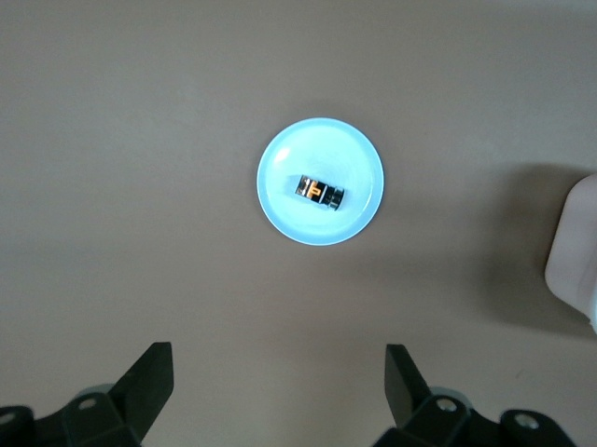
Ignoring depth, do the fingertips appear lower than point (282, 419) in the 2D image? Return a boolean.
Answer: False.
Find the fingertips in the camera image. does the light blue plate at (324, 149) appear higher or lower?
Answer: Higher.
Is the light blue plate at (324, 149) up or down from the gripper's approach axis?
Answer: Up.
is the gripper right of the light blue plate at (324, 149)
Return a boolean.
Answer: False
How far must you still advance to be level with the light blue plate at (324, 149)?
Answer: 38.4 centimeters.
